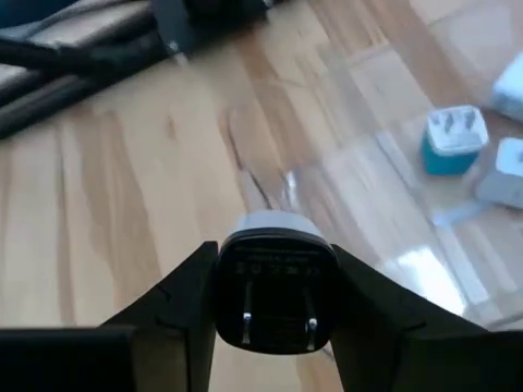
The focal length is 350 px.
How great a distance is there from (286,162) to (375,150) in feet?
0.229

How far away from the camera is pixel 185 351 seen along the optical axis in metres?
0.060

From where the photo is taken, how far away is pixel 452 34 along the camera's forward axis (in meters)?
0.304

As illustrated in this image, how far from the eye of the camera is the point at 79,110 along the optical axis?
0.387m

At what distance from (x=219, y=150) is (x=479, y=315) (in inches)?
9.02

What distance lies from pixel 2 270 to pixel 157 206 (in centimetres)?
17.4

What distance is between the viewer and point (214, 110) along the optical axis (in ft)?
1.115

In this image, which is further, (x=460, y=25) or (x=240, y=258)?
(x=460, y=25)

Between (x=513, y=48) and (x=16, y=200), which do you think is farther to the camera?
(x=16, y=200)

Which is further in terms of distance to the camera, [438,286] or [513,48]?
[513,48]

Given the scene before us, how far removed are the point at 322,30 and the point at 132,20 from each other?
214mm

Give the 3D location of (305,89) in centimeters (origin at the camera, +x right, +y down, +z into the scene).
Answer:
(3.9, -9.5, 32.1)

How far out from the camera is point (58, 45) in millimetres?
339

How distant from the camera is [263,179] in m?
0.301

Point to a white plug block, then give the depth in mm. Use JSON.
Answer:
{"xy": [274, 277], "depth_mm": 81}

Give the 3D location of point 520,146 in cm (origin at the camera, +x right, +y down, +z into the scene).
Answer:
(15.4, -3.0, 22.2)

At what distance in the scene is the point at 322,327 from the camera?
8.4 cm

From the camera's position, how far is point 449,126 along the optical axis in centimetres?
24.4
